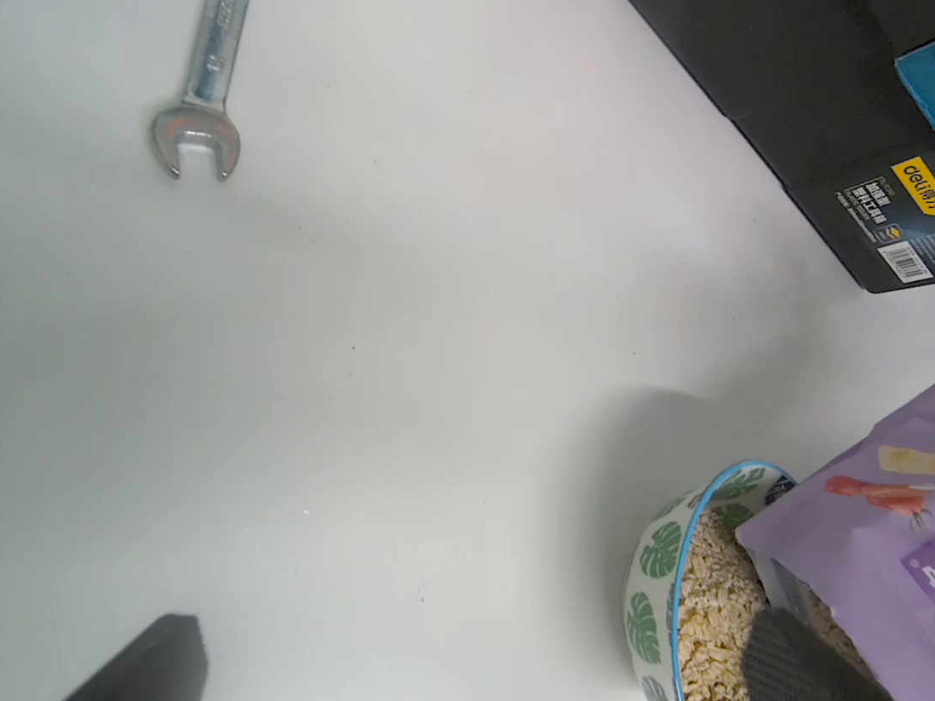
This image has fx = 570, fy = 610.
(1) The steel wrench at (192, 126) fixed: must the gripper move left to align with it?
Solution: Yes
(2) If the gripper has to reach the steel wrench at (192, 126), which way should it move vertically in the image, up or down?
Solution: Up
